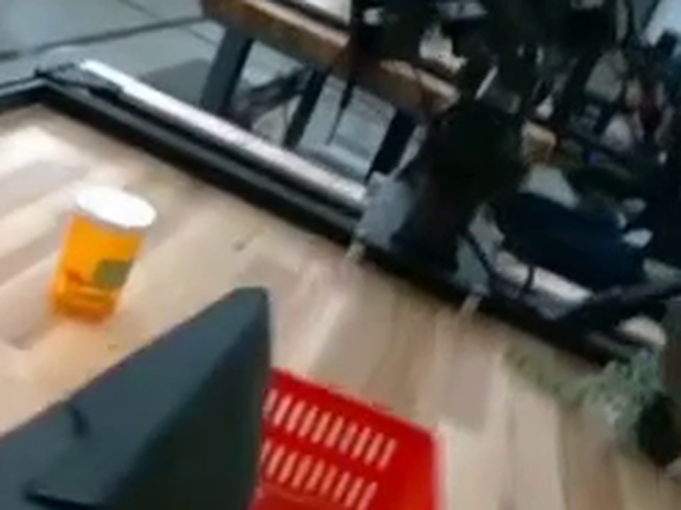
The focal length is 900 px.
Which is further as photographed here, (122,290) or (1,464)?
(122,290)

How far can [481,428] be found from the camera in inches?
23.62

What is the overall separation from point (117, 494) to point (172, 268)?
1.891ft

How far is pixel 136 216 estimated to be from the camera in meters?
0.516

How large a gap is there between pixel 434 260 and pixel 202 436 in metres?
0.714

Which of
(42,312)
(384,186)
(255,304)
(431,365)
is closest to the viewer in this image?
(255,304)

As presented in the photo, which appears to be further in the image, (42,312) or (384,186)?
(384,186)

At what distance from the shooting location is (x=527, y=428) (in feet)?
2.055

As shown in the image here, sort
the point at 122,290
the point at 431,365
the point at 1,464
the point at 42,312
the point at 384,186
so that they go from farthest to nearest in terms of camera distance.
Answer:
1. the point at 384,186
2. the point at 431,365
3. the point at 122,290
4. the point at 42,312
5. the point at 1,464

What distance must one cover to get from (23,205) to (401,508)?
1.137ft

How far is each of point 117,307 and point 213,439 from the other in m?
0.488

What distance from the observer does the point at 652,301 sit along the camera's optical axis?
75.6 cm

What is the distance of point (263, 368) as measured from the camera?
0.100m

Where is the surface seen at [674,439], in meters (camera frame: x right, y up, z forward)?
(0.239, -0.132, 0.636)

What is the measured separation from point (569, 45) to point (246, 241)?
306 millimetres

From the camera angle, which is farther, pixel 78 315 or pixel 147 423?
pixel 78 315

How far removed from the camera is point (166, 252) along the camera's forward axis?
64.9 cm

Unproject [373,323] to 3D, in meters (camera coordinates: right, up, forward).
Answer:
(0.026, -0.051, 0.679)

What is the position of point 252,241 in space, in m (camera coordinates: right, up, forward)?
(-0.070, 0.012, 0.731)

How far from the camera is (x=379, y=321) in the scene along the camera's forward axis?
688 millimetres

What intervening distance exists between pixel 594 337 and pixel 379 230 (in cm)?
21.3

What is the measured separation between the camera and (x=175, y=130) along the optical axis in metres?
0.853

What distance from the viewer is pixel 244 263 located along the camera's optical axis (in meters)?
0.685
